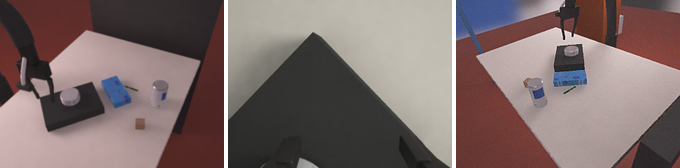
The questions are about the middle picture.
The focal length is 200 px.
How far away from the viewer does the box near x=317, y=115 sit?
=> 0.192m.
Give an estimate of the distance between the box near x=317, y=115 and the spot at x=432, y=116.
=> 0.135m.
The spot at x=276, y=20 and the spot at x=383, y=162: which is further from the camera?
=> The spot at x=276, y=20.
The spot at x=277, y=92 is how far from the spot at x=243, y=131?
=> 0.057m.
Quick sanity check: the spot at x=372, y=129 more than 0.4m out from the camera?
=> No.
Distance from the spot at x=372, y=129 to the spot at x=383, y=162?
=> 0.036m.
